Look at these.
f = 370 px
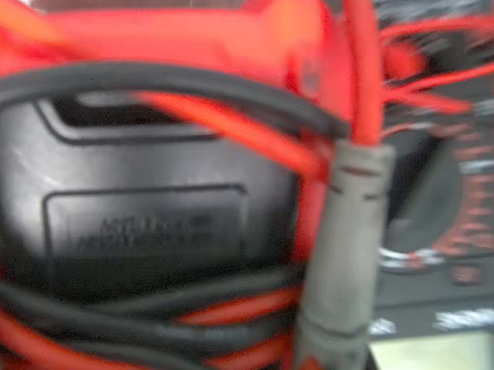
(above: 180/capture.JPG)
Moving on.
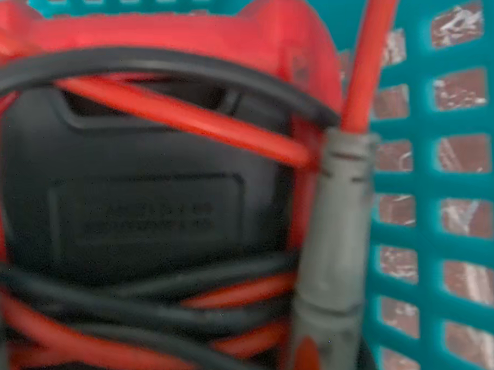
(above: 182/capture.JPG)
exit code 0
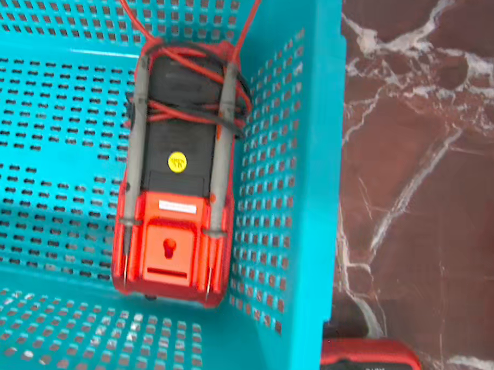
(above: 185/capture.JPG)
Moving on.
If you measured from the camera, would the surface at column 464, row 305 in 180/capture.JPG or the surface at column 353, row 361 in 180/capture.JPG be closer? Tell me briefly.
Looks like the surface at column 353, row 361 in 180/capture.JPG.
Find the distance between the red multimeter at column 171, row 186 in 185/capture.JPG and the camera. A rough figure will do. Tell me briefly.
The depth is 24 cm.
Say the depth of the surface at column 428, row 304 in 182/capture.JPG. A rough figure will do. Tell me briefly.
10 cm from the camera.
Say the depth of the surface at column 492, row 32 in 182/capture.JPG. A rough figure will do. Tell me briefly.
It's roughly 8 cm from the lens.
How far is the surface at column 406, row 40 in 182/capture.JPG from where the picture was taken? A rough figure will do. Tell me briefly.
Approximately 10 cm.
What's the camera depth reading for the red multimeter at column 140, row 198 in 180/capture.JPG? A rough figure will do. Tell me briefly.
Roughly 6 cm.
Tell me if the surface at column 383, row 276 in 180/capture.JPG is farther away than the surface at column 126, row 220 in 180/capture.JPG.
yes
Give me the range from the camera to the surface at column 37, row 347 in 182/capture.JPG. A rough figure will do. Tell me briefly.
Approximately 6 cm.
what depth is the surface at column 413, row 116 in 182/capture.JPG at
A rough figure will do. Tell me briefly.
The surface at column 413, row 116 in 182/capture.JPG sits about 10 cm away.
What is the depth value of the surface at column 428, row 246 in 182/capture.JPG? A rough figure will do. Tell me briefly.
The surface at column 428, row 246 in 182/capture.JPG sits about 10 cm away.
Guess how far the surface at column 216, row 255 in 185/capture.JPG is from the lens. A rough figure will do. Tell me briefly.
It's 24 cm away.
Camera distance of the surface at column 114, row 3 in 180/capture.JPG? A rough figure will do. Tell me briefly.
Around 15 cm.
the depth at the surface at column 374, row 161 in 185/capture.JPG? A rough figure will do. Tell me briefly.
Roughly 33 cm from the viewpoint.
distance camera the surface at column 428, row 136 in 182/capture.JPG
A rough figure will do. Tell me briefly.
Depth: 10 cm.
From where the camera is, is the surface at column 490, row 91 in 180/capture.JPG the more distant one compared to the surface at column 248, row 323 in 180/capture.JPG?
yes
